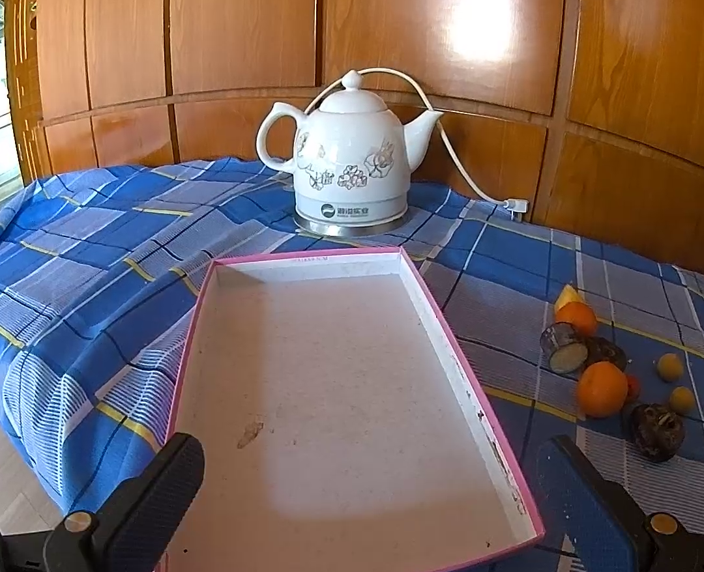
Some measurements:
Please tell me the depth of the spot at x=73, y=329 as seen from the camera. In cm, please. That's 31.6 cm.
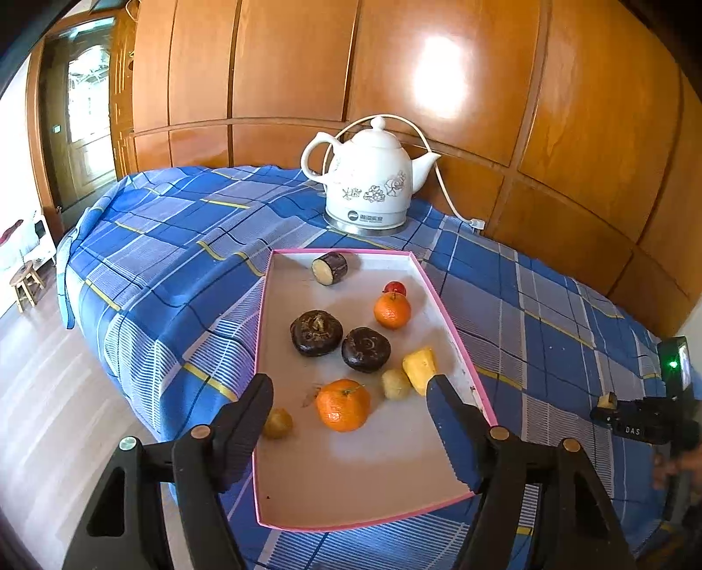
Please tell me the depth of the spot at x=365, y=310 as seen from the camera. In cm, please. That's 30.4 cm.
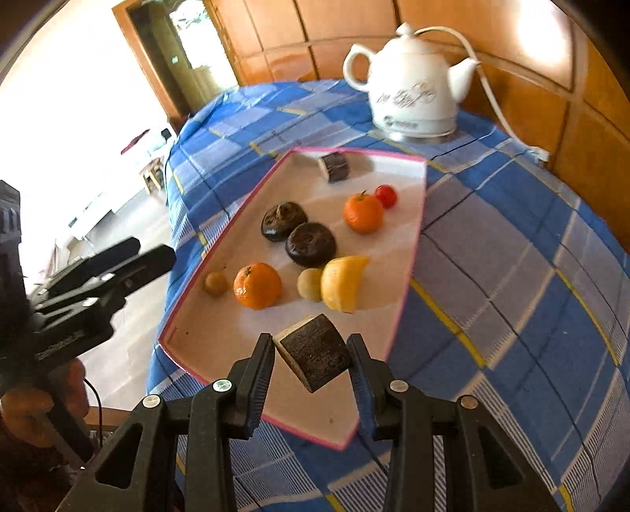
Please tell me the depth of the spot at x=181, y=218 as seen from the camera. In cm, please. That's 34.0 cm.
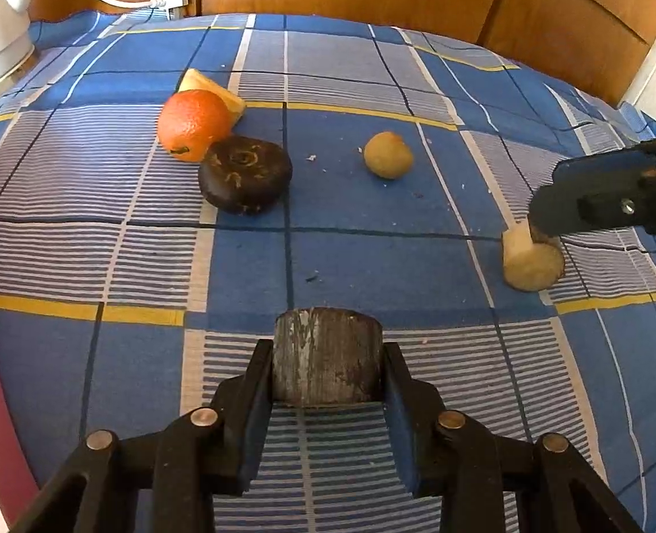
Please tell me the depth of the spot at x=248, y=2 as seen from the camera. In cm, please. That's 33.3 cm.
